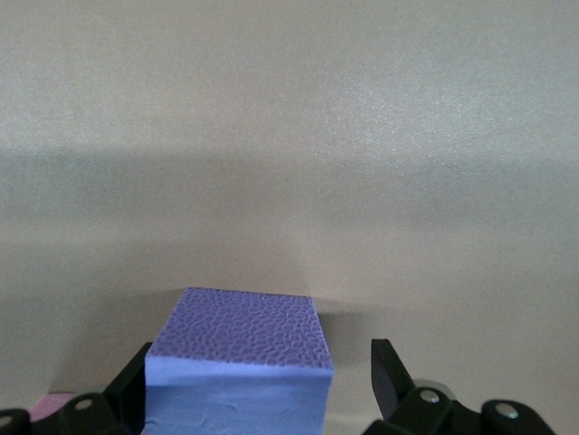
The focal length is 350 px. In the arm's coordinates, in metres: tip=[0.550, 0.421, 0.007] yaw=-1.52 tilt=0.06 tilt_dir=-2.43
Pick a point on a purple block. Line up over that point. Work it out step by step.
Purple block: pixel (241, 362)
Going straight down, the gripper lands at: (268, 346)
Gap right in the picture ~ -0.008 m
Gap up in the picture ~ 0.021 m, ignoring height (the point only appears below the landing spot because of the viewpoint)
Picture right, in the arm's axes = (cos(yaw), sin(yaw)) = (cos(-1.52), sin(-1.52)) = (0.051, -0.999)
Picture up, in the arm's axes = (-sin(yaw), cos(yaw)) = (0.999, 0.051)
Move = gap right * picture right + gap up * picture up = -0.008 * (0.051, -0.999) + 0.021 * (0.999, 0.051) = (0.021, 0.009) m
New position = tip + move = (0.550, 0.421) + (0.021, 0.009) = (0.571, 0.430) m
Distance to move = sqrt(0.021**2 + 0.009**2) = 0.023 m
Lined up to begin with (within 0.02 m)? 0.023 >= 0.02, so no
